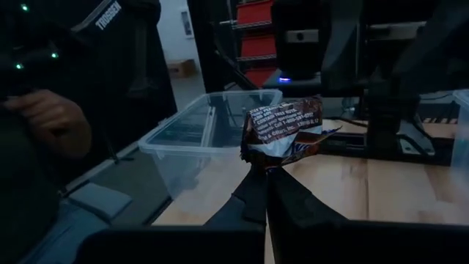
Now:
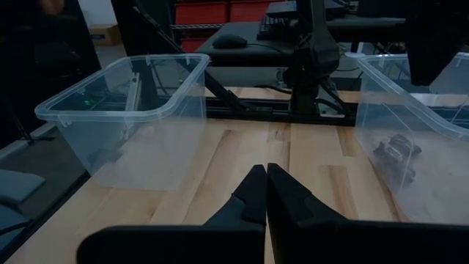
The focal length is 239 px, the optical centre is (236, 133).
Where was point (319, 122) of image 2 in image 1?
[402, 159]
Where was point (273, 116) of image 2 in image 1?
[347, 151]
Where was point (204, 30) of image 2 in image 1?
[268, 60]
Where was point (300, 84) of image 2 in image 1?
[378, 120]
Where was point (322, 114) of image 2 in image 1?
[405, 150]
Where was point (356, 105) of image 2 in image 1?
[451, 141]
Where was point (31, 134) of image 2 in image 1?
[117, 155]
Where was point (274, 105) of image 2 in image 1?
[347, 139]
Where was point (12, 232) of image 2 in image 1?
hidden
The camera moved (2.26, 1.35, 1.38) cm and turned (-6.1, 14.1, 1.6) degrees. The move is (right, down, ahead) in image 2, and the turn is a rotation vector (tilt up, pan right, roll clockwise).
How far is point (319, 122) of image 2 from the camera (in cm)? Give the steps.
Same point in image 1: (402, 159)
Lens distortion: small
Without the rotation = (402, 159) rotated by (6.1, -14.1, -1.6) degrees = (326, 128)
Shift in x = 326 - 319 = 7 px, too small to triangulate
Depth ≈ 50.7 cm
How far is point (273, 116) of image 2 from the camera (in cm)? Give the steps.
Same point in image 1: (347, 151)
Lens distortion: small
Without the rotation = (347, 151) rotated by (6.1, -14.1, -1.6) degrees = (282, 123)
Shift in x = 282 - 273 = 9 px, too small to triangulate
Depth ≈ 52.5 cm
